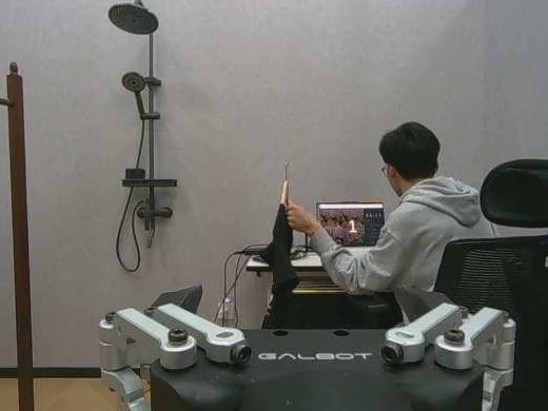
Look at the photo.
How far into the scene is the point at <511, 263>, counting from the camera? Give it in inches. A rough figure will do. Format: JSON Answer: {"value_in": 40}
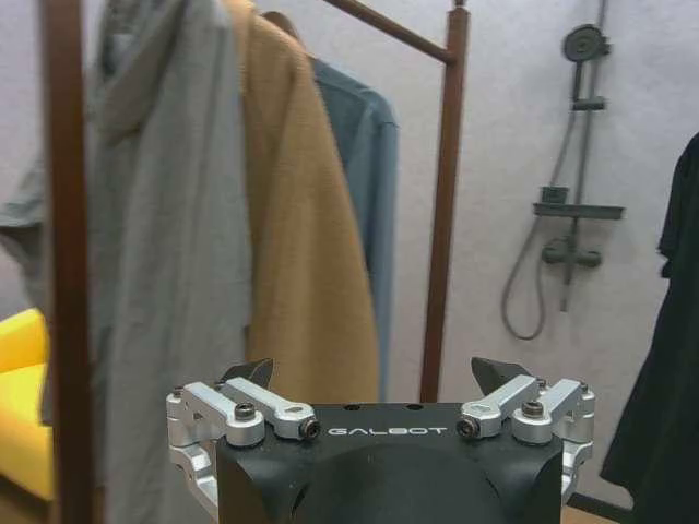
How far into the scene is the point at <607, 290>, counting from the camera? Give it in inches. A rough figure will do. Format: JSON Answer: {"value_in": 61}
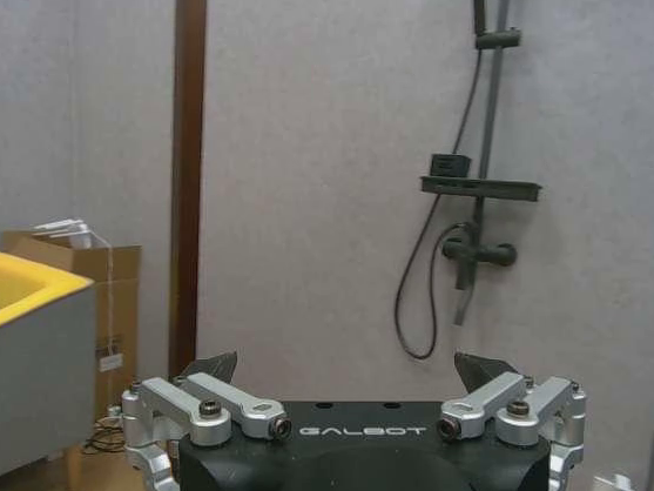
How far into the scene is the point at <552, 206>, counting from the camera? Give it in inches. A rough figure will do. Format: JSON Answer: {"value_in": 46}
